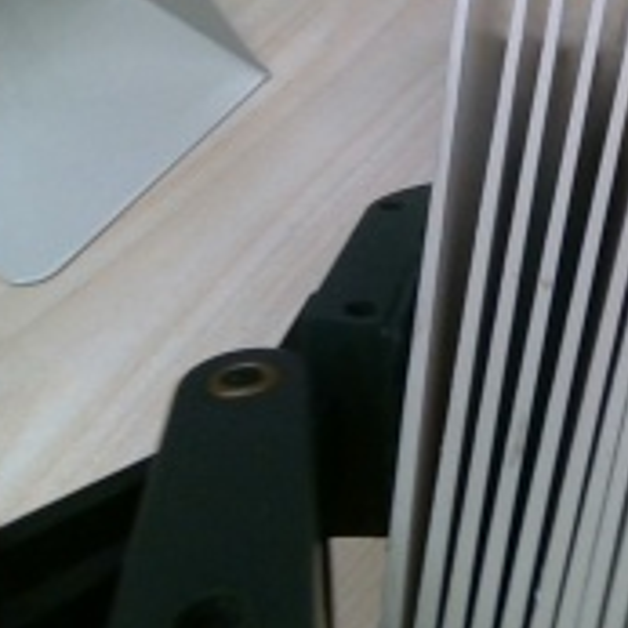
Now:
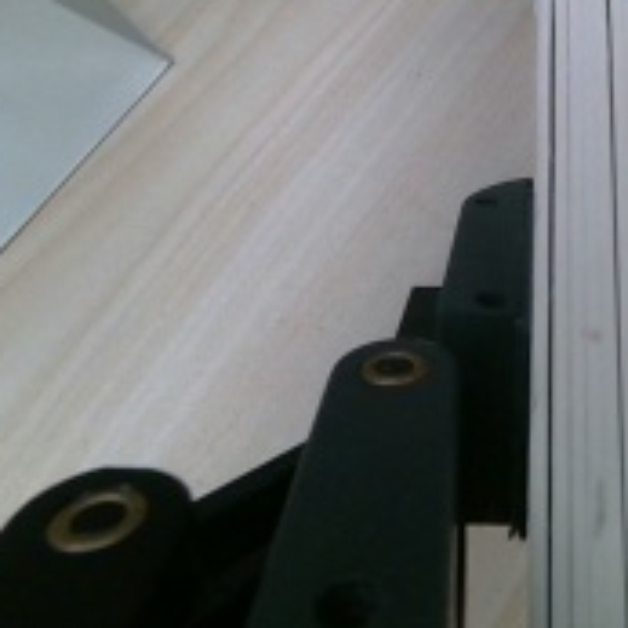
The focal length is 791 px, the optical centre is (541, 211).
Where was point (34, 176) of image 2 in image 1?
[123, 175]
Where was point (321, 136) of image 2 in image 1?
[414, 164]
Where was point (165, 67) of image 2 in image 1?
[261, 80]
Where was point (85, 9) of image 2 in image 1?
[187, 14]
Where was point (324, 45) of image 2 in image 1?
[422, 75]
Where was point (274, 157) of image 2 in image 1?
[366, 181]
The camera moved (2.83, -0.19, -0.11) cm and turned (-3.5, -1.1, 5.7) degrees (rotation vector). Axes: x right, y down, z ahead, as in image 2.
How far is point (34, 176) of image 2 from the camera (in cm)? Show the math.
Same point in image 1: (123, 175)
Lens distortion: small
With the camera's turn undone = (123, 175) rotated by (3.5, 1.1, -5.7) degrees = (137, 168)
Parallax in x = 137 − 34 = 103 px
Pixels from centre = 137 − 541 = -404 px
Depth = (focal length × move right − pixels from centre × move ahead) / parallax = (791 × 2.83 − (-404) × (-0.11)) / 103 = (2238.53 − 44.44) / 103 = 2194.09 / 103 = 21.3 cm
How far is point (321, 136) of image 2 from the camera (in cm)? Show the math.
Same point in image 1: (414, 164)
Lens distortion: small
With the camera's turn undone = (414, 164) rotated by (3.5, 1.1, -5.7) degrees = (422, 128)
Parallax in x = 422 − 321 = 101 px
Pixels from centre = 422 − 541 = -119 px
Depth = (focal length × move right − pixels from centre × move ahead) / parallax = (791 × 2.83 − (-119) × (-0.11)) / 101 = (2238.53 − 13.09) / 101 = 2225.44 / 101 = 22.0 cm
